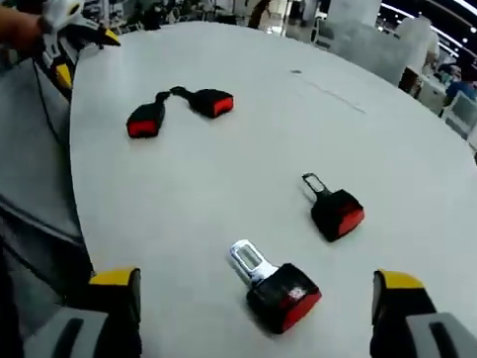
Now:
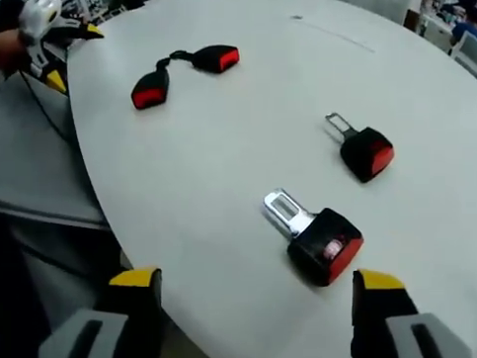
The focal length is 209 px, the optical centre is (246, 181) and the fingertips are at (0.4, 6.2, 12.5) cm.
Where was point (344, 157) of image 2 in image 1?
[313, 216]
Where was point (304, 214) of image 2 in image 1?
[267, 265]
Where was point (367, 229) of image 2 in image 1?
[326, 285]
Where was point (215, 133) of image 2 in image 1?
[201, 177]
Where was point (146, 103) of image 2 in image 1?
[139, 133]
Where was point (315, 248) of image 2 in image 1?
[273, 298]
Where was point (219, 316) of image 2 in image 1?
[181, 352]
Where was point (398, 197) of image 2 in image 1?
[363, 254]
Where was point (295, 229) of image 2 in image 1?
[256, 278]
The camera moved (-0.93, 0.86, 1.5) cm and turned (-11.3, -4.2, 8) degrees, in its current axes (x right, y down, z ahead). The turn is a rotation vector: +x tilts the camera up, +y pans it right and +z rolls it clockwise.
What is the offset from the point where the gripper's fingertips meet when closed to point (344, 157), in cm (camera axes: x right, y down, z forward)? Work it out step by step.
In image 1: (313, 216)
Lens distortion: too large to triangulate
Depth by eye ≈ 20.0 cm
Right of the camera ≈ 10.1 cm
Down from the camera ≈ -2.4 cm
From the fingertips = (right, down, depth) − fingertips = (10.1, -2.4, 20.0) − (0.4, 6.2, 12.5) = (9.7, -8.6, 7.5) cm
Between the fingers? no
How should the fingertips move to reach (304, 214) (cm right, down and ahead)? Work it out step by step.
In image 1: (267, 265)
Lens distortion: small
With the camera's turn undone = (267, 265) rotated by (11.3, 4.2, -8) degrees = (289, 216)
Disparity in x = 289 − 304 = -15 px
Pixels from centre = 289 − 246 = 43 px
Depth = (focal length × move right − pixels from centre × move ahead) ÷ disparity = (209 × (-0.93) − 43 × 1.5) ÷ (-15) = (-194.37 − 64.5) ÷ (-15) = -258.87 ÷ (-15) = 17.3 cm
Right of the camera ≈ 4.9 cm
Down from the camera ≈ 2.8 cm
From the fingertips = (right, down, depth) − fingertips = (4.9, 2.8, 17.3) − (0.4, 6.2, 12.5) = (4.5, -3.4, 4.8) cm
Between the fingers? no
